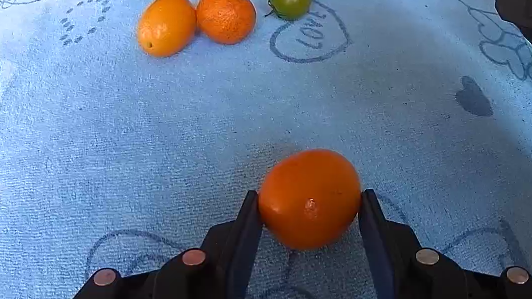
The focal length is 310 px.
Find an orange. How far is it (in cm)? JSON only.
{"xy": [309, 190], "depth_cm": 10.1}
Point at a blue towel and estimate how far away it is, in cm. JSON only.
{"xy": [364, 100], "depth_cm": 18.1}
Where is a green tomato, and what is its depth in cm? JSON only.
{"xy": [290, 0], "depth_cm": 20.6}
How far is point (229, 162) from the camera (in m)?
0.14
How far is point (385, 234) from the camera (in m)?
0.09
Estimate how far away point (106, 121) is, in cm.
14.4
